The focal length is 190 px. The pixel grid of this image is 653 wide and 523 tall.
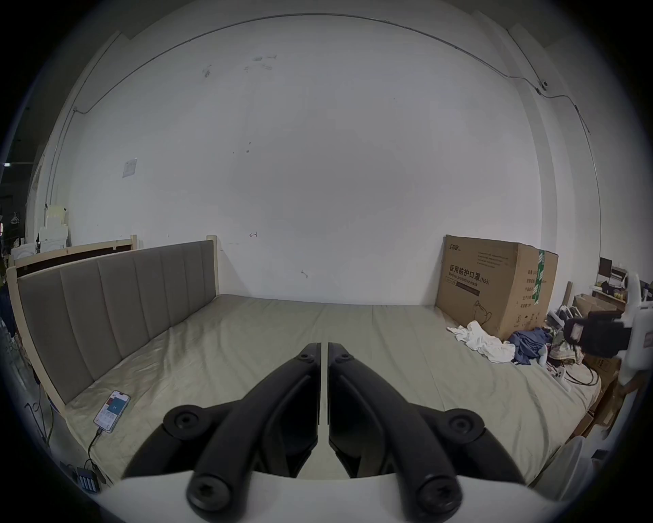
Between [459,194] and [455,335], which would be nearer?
[455,335]

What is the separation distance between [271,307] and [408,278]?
87.8 cm

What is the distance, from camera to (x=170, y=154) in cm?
101.1

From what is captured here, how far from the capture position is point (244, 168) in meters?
1.07

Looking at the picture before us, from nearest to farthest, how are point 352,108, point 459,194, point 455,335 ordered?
1. point 455,335
2. point 352,108
3. point 459,194

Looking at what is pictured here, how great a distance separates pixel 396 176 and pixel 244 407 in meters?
1.29

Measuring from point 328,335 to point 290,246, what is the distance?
59.4 centimetres

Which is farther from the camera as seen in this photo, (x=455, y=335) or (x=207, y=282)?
(x=207, y=282)

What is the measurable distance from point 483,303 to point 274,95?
1799 millimetres

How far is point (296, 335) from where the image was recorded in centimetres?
77.4

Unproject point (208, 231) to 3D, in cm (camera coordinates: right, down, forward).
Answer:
(-78.4, -20.4, 112.4)

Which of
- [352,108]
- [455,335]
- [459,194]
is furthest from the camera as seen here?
[459,194]

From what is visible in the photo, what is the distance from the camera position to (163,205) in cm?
107.2

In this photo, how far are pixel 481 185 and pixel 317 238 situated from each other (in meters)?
1.32

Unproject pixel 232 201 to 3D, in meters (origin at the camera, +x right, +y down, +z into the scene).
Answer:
(-0.597, -0.386, 1.101)

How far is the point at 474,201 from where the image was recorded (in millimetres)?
1120

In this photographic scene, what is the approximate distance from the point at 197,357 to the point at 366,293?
1.00m

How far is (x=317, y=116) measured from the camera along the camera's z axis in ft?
3.35

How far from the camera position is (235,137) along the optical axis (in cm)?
102.5

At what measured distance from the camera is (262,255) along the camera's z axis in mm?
1163

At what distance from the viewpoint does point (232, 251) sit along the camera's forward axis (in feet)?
3.78

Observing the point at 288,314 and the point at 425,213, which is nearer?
the point at 288,314

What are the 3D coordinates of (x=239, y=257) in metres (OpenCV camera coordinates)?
(-0.555, -0.031, 1.160)
